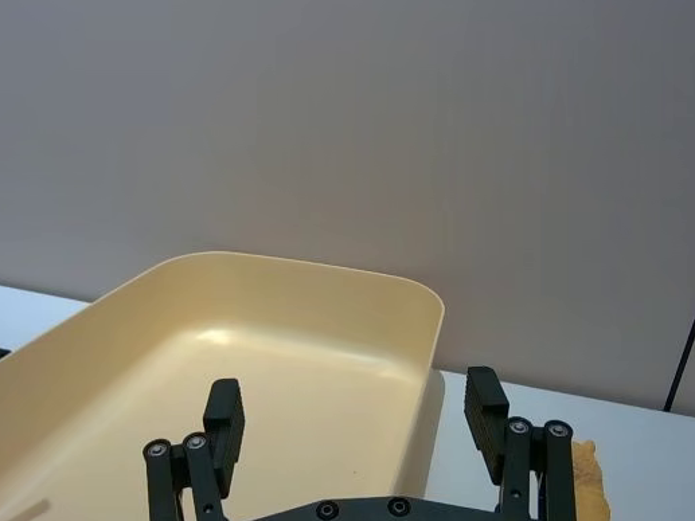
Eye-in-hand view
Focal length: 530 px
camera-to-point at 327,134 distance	16.1 inches
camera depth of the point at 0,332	19.8 inches
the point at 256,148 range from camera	17.0 inches
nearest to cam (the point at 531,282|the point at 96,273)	the point at 531,282
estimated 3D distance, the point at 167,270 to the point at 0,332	7.9 inches
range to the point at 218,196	18.2 inches
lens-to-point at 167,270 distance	17.7 inches
